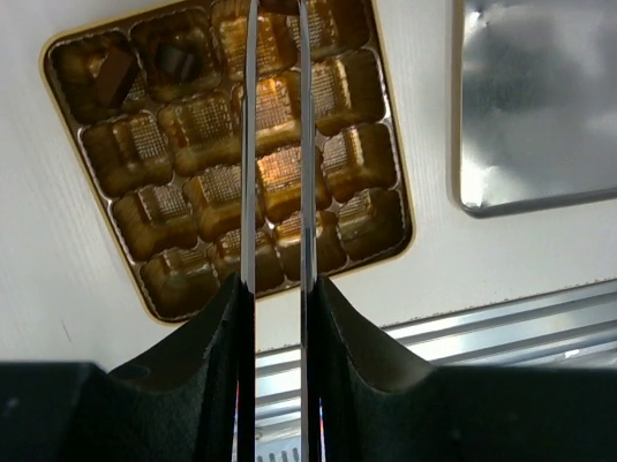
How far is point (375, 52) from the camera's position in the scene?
10.09 inches

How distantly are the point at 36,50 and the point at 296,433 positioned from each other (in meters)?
0.358

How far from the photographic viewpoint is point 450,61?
318 millimetres

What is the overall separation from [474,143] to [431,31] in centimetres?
8.7

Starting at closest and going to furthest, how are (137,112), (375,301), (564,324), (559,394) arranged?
(559,394), (137,112), (375,301), (564,324)

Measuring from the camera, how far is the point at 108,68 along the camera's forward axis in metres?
0.251

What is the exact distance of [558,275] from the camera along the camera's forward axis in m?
0.397

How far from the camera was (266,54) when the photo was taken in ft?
0.927

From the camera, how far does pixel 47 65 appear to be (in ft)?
0.742

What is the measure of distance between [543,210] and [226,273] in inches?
10.17

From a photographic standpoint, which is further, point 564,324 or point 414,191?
point 564,324

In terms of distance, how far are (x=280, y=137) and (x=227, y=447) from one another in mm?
243

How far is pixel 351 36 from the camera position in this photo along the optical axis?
0.855ft

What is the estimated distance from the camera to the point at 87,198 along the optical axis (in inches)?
12.00

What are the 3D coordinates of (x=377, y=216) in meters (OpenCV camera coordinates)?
(0.046, -0.010, 0.305)

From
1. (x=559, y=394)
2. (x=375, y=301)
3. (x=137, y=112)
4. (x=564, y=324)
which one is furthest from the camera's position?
(x=564, y=324)

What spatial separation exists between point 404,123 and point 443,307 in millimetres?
160

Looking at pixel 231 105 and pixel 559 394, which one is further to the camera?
pixel 231 105

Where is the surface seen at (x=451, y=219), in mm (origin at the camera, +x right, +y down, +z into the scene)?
(112, -9, 360)

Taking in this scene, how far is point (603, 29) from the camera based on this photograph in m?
0.330

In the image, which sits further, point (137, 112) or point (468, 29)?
point (468, 29)

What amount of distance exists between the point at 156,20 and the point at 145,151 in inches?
3.26

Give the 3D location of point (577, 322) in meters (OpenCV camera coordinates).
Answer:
(0.243, 0.083, 0.418)
